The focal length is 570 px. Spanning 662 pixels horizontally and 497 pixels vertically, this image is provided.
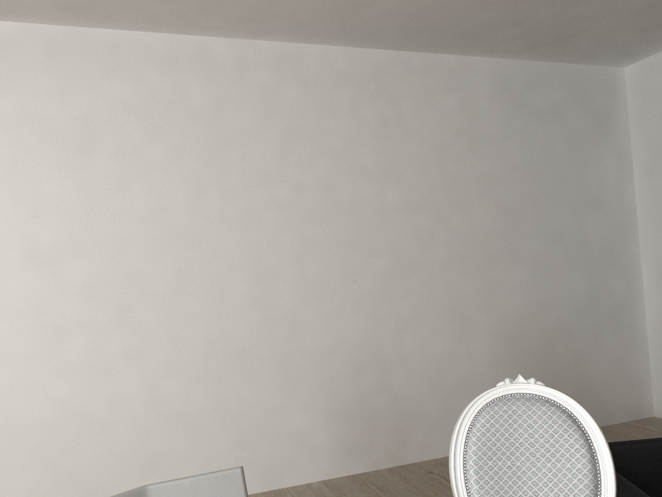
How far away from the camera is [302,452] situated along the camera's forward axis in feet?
9.96

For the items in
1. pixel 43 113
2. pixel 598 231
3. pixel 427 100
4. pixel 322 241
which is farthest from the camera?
pixel 598 231

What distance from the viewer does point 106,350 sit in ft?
9.01

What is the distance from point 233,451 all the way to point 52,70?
2067mm

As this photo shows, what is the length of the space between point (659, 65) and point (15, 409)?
13.7ft

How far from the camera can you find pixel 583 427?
4.26ft

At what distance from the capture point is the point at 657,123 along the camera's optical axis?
3.72 metres

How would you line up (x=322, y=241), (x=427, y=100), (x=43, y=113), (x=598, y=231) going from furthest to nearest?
(x=598, y=231) > (x=427, y=100) > (x=322, y=241) > (x=43, y=113)

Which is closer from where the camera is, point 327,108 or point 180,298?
point 180,298

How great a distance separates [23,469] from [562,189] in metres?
3.38

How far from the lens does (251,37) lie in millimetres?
3047

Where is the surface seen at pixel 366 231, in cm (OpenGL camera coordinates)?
(20, 10, -323)

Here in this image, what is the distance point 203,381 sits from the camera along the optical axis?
2.89 meters

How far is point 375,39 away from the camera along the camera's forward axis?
3180mm

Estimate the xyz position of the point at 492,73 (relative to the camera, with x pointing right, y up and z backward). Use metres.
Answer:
(1.01, 1.09, -3.57)

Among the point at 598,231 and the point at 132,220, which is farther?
the point at 598,231

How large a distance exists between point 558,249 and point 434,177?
3.20 feet

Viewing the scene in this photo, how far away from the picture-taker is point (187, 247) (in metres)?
2.90

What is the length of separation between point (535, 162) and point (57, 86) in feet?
9.09

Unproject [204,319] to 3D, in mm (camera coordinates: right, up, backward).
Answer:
(-640, -359, -2905)

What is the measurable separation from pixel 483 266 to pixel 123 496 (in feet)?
9.15

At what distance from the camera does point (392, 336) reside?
10.6 ft

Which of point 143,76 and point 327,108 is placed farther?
point 327,108
